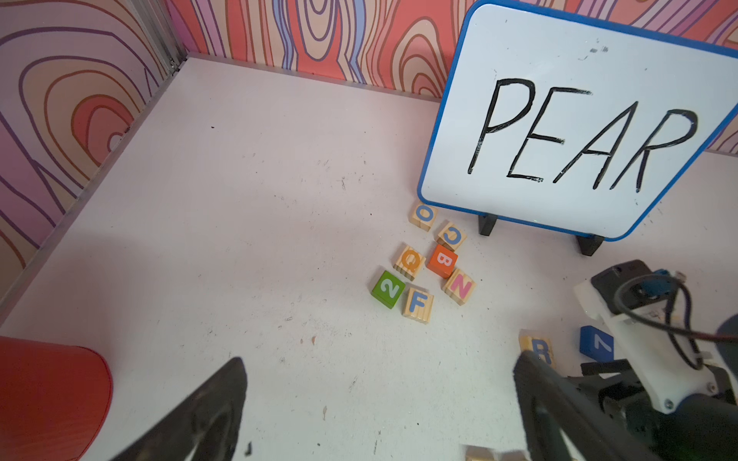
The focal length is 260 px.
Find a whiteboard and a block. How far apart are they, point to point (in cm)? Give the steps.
Whiteboard: pixel (649, 85), depth ≈ 26.4 cm
Block: pixel (388, 290), depth ≈ 30.0 cm
Offset in the image plane ≈ 33.6 cm
Depth offset = 30.0 - 26.4 = 3.6 cm
Distance = √(offset in the image plane² + depth offset²) = √(33.6² + 3.6²) = 33.8 cm
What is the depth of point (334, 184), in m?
0.38
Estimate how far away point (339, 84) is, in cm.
47.9
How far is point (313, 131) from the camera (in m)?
0.42
